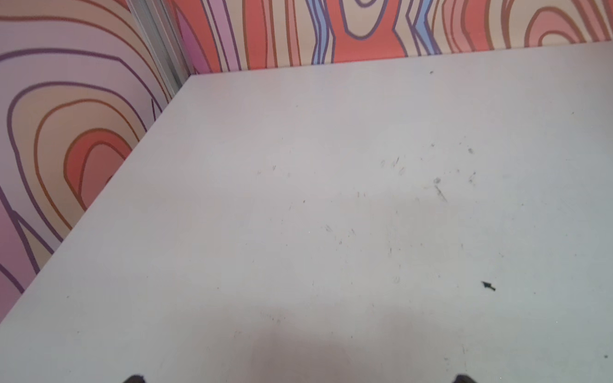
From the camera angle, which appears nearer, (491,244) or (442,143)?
(491,244)

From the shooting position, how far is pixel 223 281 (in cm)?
20.9

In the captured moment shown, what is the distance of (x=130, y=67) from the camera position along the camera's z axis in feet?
1.341

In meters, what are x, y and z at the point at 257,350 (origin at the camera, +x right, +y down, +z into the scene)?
(-0.029, 0.087, 0.174)

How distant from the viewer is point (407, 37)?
40.9 cm

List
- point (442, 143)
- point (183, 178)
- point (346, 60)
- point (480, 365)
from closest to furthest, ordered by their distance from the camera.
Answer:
point (480, 365) < point (442, 143) < point (183, 178) < point (346, 60)

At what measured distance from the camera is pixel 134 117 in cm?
41.3

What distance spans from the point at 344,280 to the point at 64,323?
0.197 m

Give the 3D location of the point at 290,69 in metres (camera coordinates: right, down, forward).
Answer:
(-0.022, -0.144, 0.411)

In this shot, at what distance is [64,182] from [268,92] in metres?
0.238

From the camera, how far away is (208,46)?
0.463 meters

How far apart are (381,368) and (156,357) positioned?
0.134 metres

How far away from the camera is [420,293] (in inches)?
7.22

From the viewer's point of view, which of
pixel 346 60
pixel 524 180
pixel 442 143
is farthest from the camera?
pixel 346 60

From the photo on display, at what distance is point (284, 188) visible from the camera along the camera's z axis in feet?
0.864

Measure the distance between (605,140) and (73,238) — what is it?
43.6 centimetres

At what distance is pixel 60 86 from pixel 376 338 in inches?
14.62

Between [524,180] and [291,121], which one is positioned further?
[291,121]

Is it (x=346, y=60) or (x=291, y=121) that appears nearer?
(x=291, y=121)

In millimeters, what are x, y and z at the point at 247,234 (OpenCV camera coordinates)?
(-46, 31, 236)

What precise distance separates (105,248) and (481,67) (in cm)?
39.7

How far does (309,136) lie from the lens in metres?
0.307

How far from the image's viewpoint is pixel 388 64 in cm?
37.8
